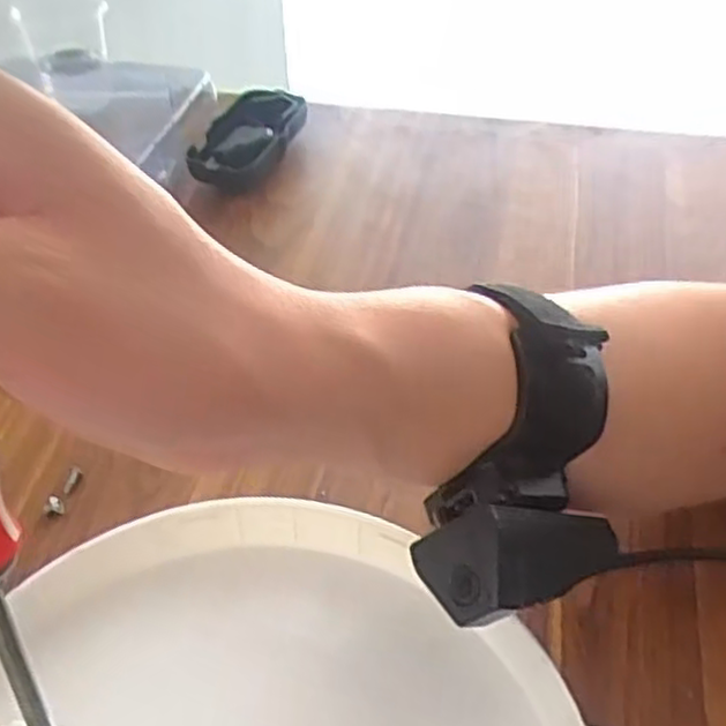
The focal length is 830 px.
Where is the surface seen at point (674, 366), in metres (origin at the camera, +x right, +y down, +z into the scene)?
(0.112, 0.001, 0.299)

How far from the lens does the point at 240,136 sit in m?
0.592

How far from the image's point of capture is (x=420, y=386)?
219 millimetres

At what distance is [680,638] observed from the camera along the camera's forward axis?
32.0cm

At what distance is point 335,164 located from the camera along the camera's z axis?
1.975 ft

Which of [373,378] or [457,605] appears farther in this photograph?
[457,605]

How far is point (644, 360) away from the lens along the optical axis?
29.9 centimetres

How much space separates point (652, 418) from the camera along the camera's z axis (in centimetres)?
30.9

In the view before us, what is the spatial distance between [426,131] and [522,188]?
0.112 metres

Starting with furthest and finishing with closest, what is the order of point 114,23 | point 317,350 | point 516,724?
point 114,23 > point 516,724 > point 317,350

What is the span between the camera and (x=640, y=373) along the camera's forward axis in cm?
30.1

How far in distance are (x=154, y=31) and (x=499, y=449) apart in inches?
34.94

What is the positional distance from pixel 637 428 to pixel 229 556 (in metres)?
0.163

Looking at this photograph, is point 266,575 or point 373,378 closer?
point 373,378

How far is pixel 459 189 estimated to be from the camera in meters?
0.569

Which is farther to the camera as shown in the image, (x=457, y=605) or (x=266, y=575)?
(x=266, y=575)

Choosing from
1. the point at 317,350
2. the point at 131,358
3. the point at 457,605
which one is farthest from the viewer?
the point at 457,605

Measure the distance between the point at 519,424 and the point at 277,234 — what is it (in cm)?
31.4

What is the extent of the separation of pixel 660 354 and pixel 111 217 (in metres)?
0.208

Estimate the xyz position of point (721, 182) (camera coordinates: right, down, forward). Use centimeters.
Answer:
(23.6, -11.8, 55.4)

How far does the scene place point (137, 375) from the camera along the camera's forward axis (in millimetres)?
166

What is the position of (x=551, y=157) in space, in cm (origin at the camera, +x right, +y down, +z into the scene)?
(13.2, -14.4, 59.1)
